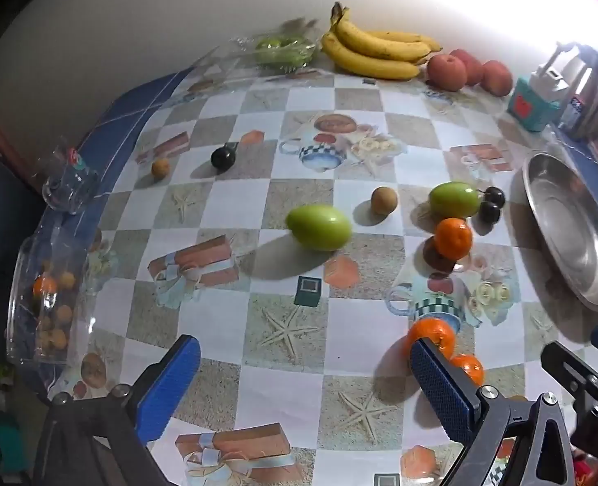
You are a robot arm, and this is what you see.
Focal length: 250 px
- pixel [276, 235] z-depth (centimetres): 23
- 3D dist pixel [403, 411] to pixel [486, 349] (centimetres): 8
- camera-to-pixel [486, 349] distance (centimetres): 15
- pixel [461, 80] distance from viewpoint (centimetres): 29
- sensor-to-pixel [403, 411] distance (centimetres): 14
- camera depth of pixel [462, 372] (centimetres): 7
